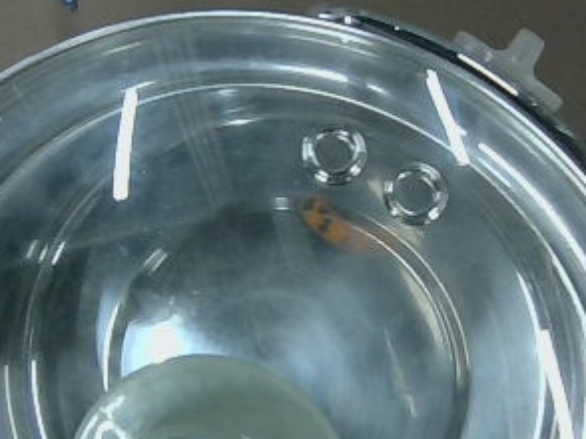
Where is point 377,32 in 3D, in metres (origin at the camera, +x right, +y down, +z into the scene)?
(0.022, -0.049, 0.244)

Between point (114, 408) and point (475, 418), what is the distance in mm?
154

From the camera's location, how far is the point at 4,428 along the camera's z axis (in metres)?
0.310

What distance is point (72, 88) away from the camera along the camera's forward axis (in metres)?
0.255

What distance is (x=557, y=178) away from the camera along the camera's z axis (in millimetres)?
234

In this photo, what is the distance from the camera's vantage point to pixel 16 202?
0.285 meters

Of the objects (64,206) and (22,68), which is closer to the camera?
(22,68)

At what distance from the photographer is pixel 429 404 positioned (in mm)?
331

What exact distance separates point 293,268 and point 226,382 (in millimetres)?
125

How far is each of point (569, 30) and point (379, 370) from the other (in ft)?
0.489

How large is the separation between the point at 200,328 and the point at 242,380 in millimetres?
124

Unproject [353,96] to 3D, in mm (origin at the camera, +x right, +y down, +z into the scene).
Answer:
(16, -33, 249)

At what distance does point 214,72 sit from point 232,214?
9.3 cm

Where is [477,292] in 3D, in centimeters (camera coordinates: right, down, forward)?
(6.4, 2.5, 32.0)

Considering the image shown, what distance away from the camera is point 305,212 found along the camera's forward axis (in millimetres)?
332

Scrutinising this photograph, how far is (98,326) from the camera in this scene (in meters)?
0.336

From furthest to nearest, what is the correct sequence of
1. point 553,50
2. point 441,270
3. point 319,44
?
point 553,50 > point 441,270 > point 319,44

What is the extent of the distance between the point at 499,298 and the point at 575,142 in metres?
0.087

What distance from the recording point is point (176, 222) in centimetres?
33.9

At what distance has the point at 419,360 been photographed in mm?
333

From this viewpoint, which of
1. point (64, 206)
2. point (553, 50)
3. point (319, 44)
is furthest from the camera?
point (553, 50)

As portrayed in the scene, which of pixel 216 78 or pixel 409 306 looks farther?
pixel 409 306
